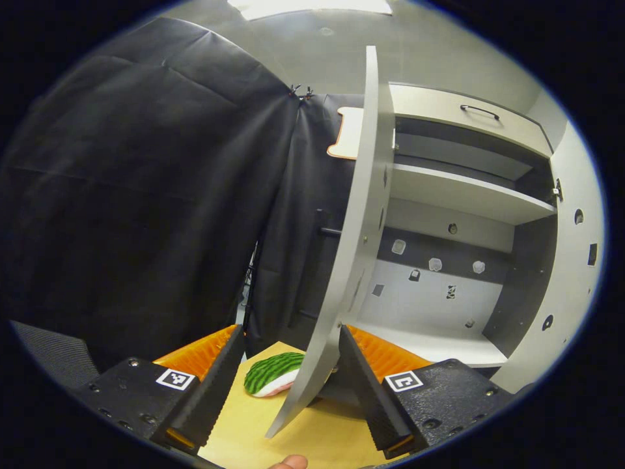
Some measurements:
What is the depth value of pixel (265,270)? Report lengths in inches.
30.0 inches
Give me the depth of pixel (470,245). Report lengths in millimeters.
518 millimeters
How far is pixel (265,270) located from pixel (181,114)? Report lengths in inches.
25.9 inches
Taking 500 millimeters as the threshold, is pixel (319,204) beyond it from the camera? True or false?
True
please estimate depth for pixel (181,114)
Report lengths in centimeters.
36.1 centimeters
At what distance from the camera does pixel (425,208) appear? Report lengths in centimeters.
58.8 centimeters
